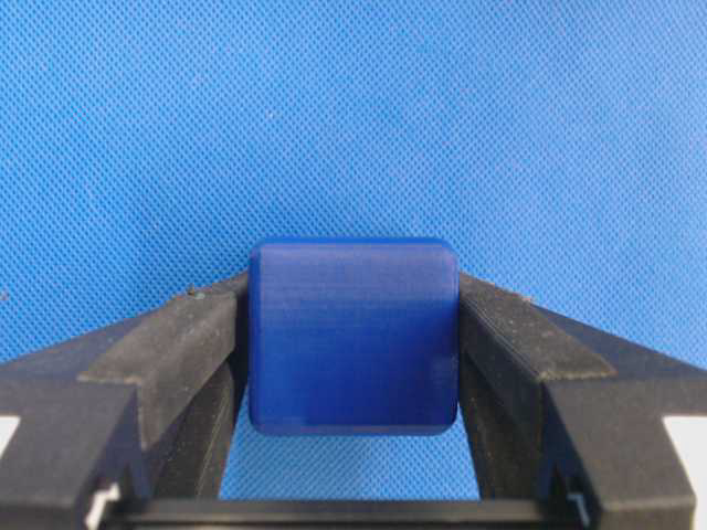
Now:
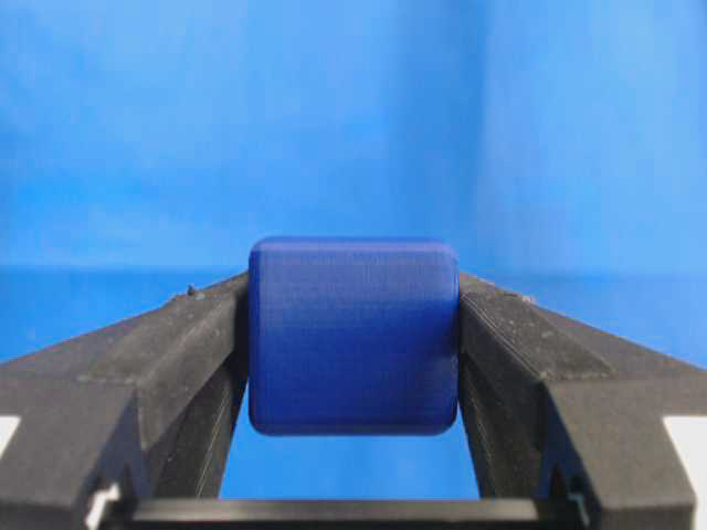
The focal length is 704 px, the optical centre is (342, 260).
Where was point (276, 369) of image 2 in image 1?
moved
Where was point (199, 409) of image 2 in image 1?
on the gripper
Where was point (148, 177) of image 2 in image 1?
out of view
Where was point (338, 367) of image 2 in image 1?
moved
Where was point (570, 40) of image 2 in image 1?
out of view
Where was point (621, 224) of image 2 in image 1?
out of view
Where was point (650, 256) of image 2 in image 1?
out of view
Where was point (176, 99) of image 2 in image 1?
out of view
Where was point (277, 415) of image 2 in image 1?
moved
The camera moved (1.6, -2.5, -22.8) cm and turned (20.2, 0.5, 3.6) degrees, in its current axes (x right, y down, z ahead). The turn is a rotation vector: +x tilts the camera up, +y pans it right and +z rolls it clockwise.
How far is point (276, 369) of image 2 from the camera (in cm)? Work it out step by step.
In image 1: it moved, so can't triangulate
Depth: about 14.1 cm
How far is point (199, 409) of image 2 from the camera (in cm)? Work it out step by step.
In image 1: it moves with the camera, so can't triangulate
Depth: about 13.5 cm
